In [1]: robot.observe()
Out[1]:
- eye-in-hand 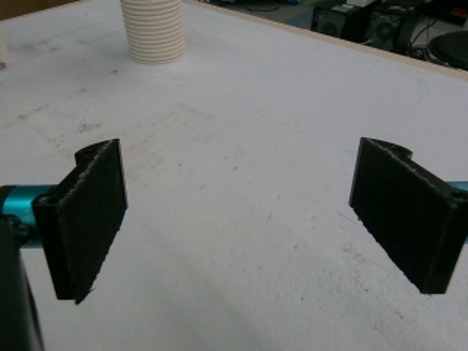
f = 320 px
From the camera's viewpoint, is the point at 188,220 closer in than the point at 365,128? yes
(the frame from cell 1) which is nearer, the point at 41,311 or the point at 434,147 point at 41,311
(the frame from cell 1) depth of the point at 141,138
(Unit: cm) 27.9
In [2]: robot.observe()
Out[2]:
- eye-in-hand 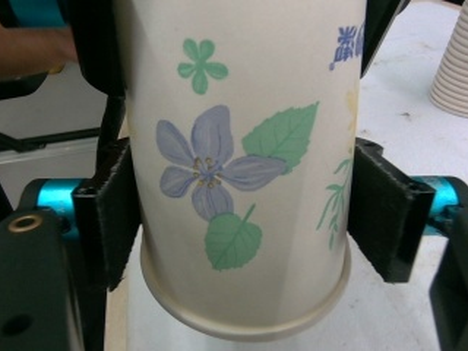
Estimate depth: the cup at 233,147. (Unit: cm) 7.1
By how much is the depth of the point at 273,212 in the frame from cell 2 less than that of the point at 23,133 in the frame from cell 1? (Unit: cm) 20.4
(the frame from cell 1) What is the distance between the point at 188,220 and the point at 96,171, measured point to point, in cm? 12.9
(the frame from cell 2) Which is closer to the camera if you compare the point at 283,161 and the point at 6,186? point at 283,161
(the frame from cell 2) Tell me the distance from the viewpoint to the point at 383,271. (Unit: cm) 8.8
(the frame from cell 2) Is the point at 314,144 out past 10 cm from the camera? no
